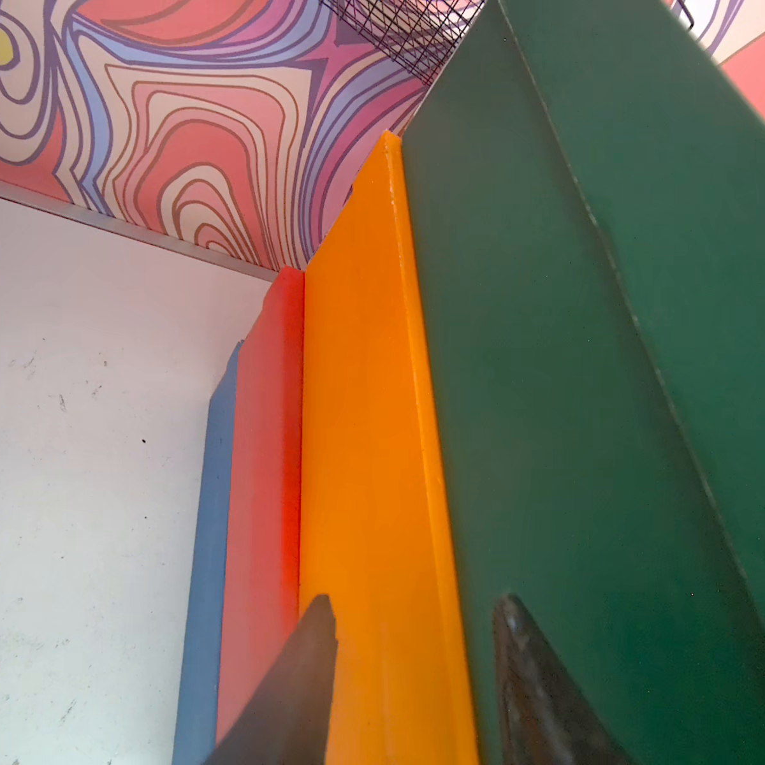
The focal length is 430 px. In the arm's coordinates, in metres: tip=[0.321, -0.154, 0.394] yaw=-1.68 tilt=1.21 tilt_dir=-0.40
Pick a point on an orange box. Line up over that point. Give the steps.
Orange box: at (366, 431)
Where the gripper would land: (120, 691)
Gap right in the picture ≈ 0.025 m
Gap up in the picture ≈ 0.084 m
Picture right, in the arm's axes = (cos(yaw), sin(yaw)) = (cos(-1.68), sin(-1.68)) = (-0.109, -0.994)
Picture up, in the arm's axes = (-sin(yaw), cos(yaw)) = (0.994, -0.109)
Move = gap right × picture right + gap up × picture up = 0.025 × (-0.109, -0.994) + 0.084 × (0.994, -0.109) = (0.081, -0.034) m
Goal = tip + move = (0.321, -0.154) + (0.081, -0.034) = (0.402, -0.188) m
Distance to move = √(0.081² + (-0.034)²) = 0.088 m
Lined up before moving (within 0.02 m)? 0.088 ≥ 0.02, so no
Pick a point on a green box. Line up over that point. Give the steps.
Green box: at (625, 431)
Where the gripper would land: (120, 691)
Gap right in the picture ≈ 0.032 m
Gap up in the picture ≈ 0.036 m
Picture right, in the arm's axes = (cos(yaw), sin(yaw)) = (cos(-1.68), sin(-1.68)) = (-0.109, -0.994)
Picture up, in the arm's axes = (-sin(yaw), cos(yaw)) = (0.994, -0.109)
Move = gap right × picture right + gap up × picture up = 0.032 × (-0.109, -0.994) + 0.036 × (0.994, -0.109) = (0.032, -0.036) m
Goal = tip + move = (0.321, -0.154) + (0.032, -0.036) = (0.353, -0.190) m
Distance to move = √(0.032² + (-0.036)²) = 0.048 m
Lined up before moving (within 0.02 m)? 0.048 ≥ 0.02, so no
